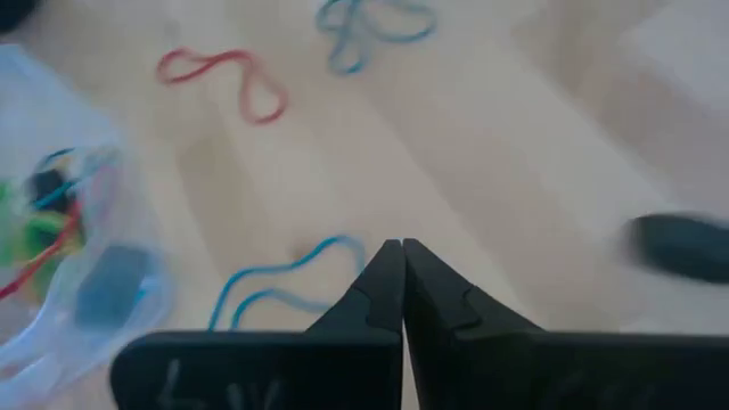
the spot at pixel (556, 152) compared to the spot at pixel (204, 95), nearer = spot at pixel (556, 152)
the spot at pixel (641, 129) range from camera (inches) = 7.7
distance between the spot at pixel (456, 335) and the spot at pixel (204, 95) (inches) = 11.3
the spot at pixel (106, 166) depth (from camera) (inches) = 11.2
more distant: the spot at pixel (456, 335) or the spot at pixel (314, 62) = spot at pixel (314, 62)
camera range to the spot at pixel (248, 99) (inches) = 10.8
